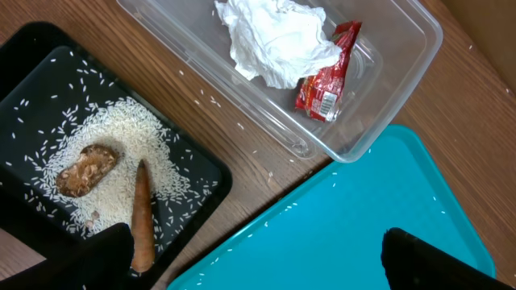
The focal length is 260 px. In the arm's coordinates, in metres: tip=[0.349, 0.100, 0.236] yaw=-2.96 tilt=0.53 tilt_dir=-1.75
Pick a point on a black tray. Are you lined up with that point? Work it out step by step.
Black tray: at (33, 80)
Spot straight below the gripper: (219, 179)
Error right in the picture ~ -0.210 m
Error up in the picture ~ 0.112 m
Picture right, in the arm's axes = (cos(yaw), sin(yaw)) = (cos(-2.96), sin(-2.96)) = (-0.984, -0.181)
Picture up, in the arm's axes = (-sin(yaw), cos(yaw)) = (0.181, -0.984)
Move = error right * picture right + error up * picture up = -0.210 * (-0.984, -0.181) + 0.112 * (0.181, -0.984) = (0.227, -0.072) m
New position = tip + move = (0.349, 0.100) + (0.227, -0.072) = (0.576, 0.028) m
Length of the move = sqrt(0.227**2 + (-0.072)**2) = 0.238 m
Lined up (within 0.02 m)? 0.238 >= 0.02, so no
